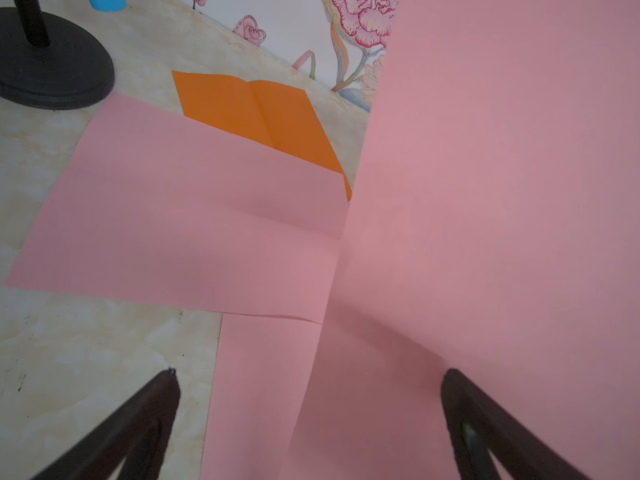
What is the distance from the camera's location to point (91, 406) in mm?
183

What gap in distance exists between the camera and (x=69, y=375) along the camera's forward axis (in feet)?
0.602

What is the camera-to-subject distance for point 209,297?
0.811 feet

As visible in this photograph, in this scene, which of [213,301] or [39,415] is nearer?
[39,415]

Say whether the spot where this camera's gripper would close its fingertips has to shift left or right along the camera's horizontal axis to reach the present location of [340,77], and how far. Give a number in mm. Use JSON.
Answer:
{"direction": "right", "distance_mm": 39}

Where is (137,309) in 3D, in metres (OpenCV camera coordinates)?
(-0.151, 0.054, 0.217)

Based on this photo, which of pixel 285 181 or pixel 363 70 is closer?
pixel 285 181

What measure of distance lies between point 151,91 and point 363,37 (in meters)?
0.323

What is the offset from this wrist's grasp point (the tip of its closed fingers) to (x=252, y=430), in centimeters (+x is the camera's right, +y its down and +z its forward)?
(-5.3, 9.8, 12.6)

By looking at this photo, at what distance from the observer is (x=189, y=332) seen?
22.9 cm

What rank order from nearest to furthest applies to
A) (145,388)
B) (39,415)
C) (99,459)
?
(99,459) < (145,388) < (39,415)

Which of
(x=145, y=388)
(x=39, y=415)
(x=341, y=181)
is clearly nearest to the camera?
(x=145, y=388)

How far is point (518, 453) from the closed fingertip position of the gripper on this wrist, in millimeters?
58

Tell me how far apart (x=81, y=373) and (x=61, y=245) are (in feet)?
0.317

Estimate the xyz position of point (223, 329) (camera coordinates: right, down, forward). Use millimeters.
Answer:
(-88, 75, 242)

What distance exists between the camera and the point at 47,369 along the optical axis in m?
0.179

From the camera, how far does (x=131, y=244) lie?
0.766 feet

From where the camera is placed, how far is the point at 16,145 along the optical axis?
0.221 m

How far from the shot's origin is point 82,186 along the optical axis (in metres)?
0.233

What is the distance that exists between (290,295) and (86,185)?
8.37 inches

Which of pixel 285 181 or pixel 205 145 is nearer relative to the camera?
pixel 205 145

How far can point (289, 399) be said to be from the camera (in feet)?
0.802

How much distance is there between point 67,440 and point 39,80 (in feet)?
0.938

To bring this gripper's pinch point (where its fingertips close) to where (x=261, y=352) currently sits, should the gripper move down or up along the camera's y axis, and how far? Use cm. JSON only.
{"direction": "down", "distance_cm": 4.9}

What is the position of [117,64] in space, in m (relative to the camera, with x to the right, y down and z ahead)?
(-0.236, -0.191, 0.300)

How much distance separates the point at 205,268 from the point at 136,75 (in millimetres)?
239

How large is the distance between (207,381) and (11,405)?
11.7cm
